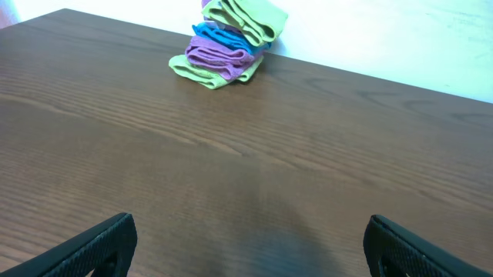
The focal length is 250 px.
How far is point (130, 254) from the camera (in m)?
0.09
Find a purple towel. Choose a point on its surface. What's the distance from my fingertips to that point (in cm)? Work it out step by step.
Where the fingertips would meet: at (245, 227), depth ≈ 9.5 cm
Purple towel: at (228, 61), depth ≈ 42.6 cm
Ahead = object depth - fingertip depth = 42.6 - 9.5 = 33.1 cm
Right of the fingertips ≈ -3.3 cm
Down from the fingertips ≈ -16.5 cm
Total distance = √(ahead² + right² + down²) = √(33.1² + (-3.3)² + (-16.5)²) = 37.1 cm
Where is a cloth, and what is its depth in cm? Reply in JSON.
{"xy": [252, 15], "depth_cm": 40.4}
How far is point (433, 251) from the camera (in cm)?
6.5
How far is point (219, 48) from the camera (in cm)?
43.5
